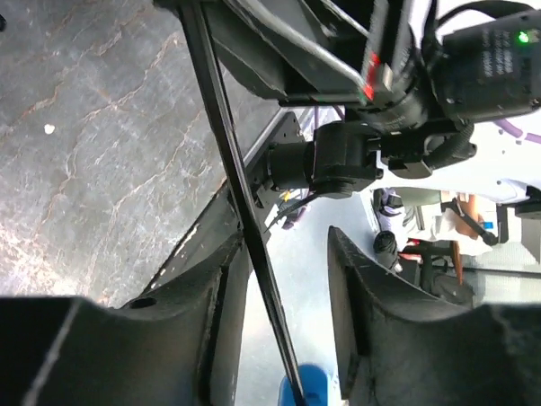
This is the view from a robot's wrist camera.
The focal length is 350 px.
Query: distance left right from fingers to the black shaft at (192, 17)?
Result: Left 1.0 in
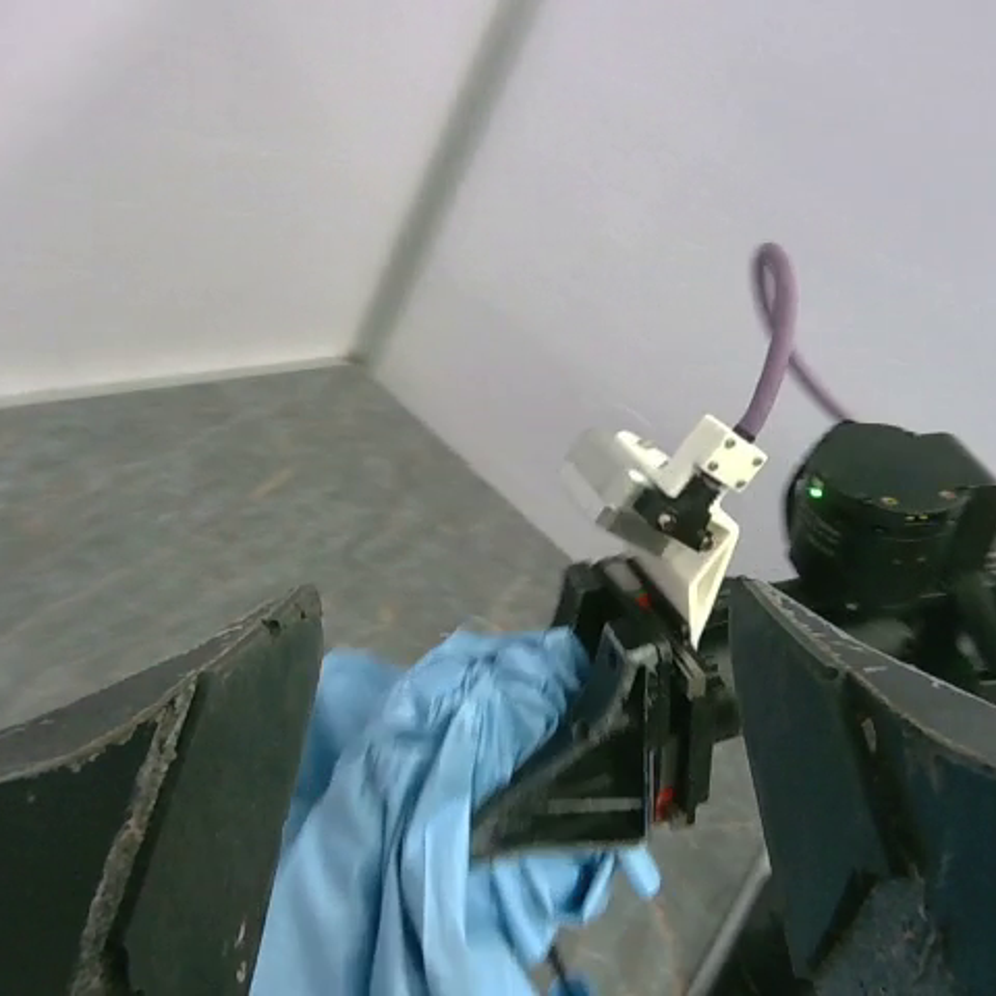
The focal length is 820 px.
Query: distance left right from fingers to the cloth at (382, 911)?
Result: Left 2.0 in
